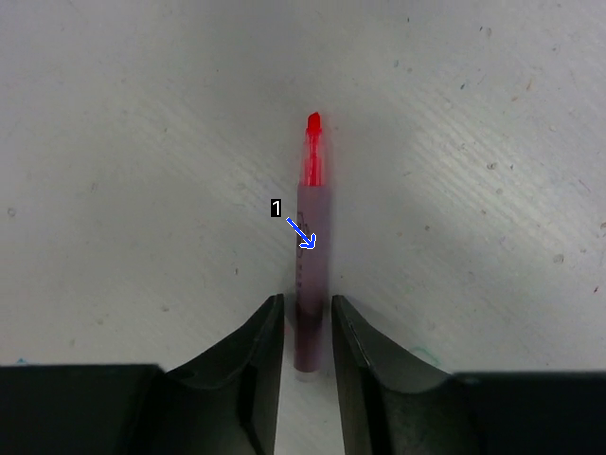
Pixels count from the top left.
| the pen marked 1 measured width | 1.3 cm |
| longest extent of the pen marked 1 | 10.4 cm |
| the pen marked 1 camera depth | 14.1 cm |
